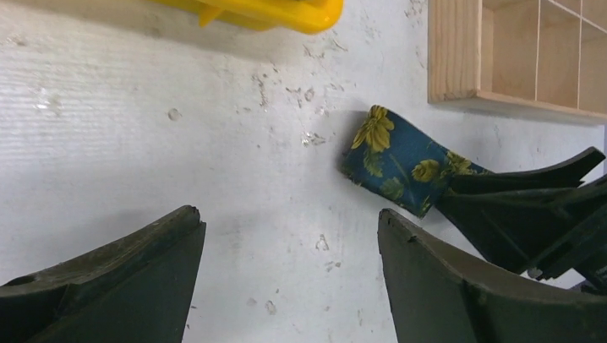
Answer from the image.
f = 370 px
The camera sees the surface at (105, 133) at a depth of 19.2 cm.
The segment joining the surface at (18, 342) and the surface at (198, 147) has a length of 17.2 cm.
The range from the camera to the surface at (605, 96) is 49.4 cm.
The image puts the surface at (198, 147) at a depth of 22.2 cm.
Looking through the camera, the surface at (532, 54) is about 37.3 cm away.
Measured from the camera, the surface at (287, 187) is 26.0 cm away.
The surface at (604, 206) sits 23.3 cm from the camera.
